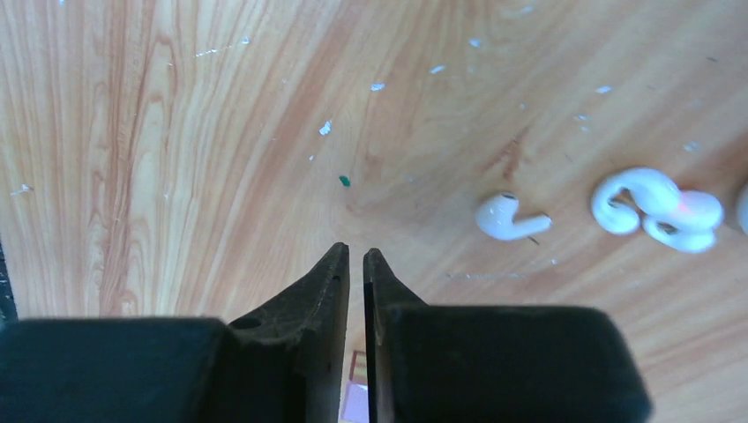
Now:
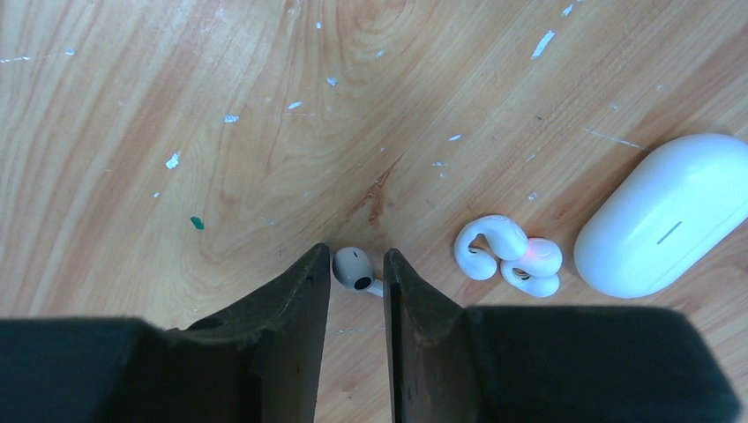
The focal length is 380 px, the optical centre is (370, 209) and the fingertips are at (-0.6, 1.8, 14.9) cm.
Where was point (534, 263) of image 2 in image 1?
[684, 218]
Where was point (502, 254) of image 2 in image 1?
[647, 208]
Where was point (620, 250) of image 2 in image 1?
out of view
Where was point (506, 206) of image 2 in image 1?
[656, 158]
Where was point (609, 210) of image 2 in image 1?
out of view
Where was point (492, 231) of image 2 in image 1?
[638, 185]
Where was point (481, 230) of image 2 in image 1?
[624, 183]
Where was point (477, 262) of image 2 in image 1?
[617, 215]
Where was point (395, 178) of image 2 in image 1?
[534, 134]
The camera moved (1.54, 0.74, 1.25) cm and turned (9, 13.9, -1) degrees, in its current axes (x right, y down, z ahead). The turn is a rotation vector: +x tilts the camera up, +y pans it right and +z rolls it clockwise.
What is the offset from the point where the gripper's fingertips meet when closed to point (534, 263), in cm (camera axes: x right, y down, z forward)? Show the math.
Match in image 1: (684, 218)
Lens distortion: small, but the point shifts too little to triangulate reliably
Depth by eye: about 14.4 cm
Right of the camera = (x - centre x) * depth / focal length = (534 - 370) * 14.4 / 380 = 6.2 cm
Down from the camera = (y - centre y) * depth / focal length = (263 - 209) * 14.4 / 380 = 2.0 cm
Offset = (right, down, depth) - fingertips = (6.2, 2.0, 14.4) - (-0.6, 1.8, 14.9) = (6.8, 0.2, -0.5) cm
Between the fingers? no
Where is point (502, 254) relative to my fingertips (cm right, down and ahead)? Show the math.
Match in image 1: (647, 208)
Lens distortion: small, but the point shifts too little to triangulate reliably
Depth by eye: about 14.1 cm
Right of the camera = (x - centre x) * depth / focal length = (502 - 370) * 14.1 / 380 = 4.9 cm
Down from the camera = (y - centre y) * depth / focal length = (254 - 209) * 14.1 / 380 = 1.7 cm
Offset = (right, down, depth) - fingertips = (4.9, 1.7, 14.1) - (-0.6, 1.8, 14.9) = (5.5, -0.1, -0.8) cm
Between the fingers? no
